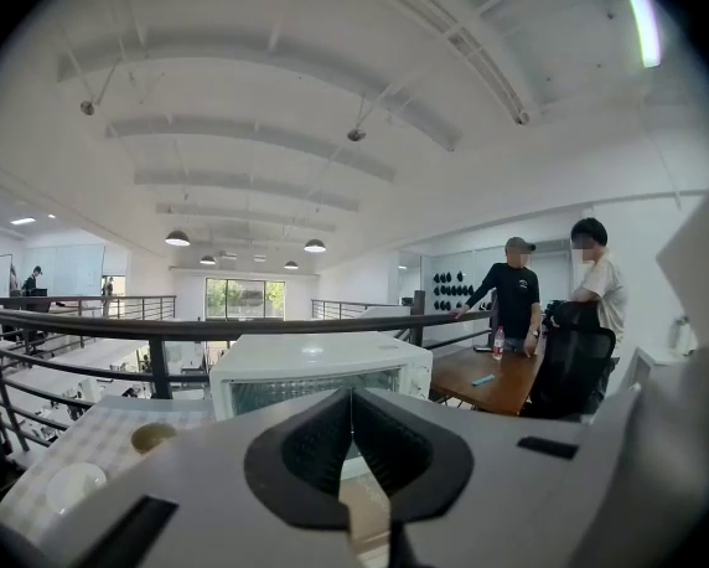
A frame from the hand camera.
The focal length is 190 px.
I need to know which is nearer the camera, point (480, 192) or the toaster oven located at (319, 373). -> toaster oven located at (319, 373)
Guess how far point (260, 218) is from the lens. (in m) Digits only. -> 4.649
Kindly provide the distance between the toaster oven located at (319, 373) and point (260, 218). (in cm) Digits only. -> 539.3
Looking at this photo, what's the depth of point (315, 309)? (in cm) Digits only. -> 609.5
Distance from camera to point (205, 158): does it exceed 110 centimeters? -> Yes.
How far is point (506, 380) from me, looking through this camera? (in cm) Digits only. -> 73.1
